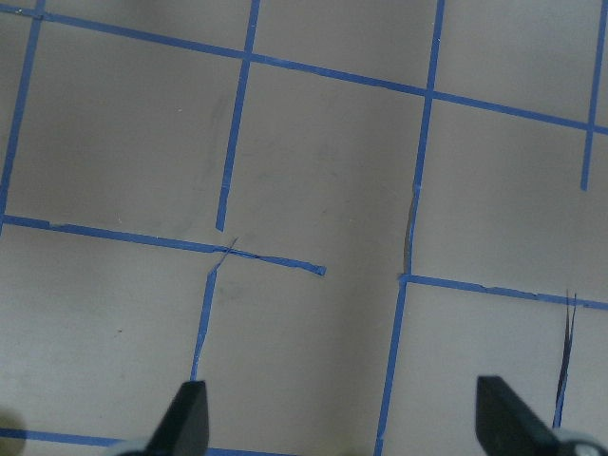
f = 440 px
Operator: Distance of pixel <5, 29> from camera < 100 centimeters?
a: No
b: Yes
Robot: b
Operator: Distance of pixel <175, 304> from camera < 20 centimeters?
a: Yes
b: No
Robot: b
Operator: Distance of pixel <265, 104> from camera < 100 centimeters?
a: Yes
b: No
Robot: a
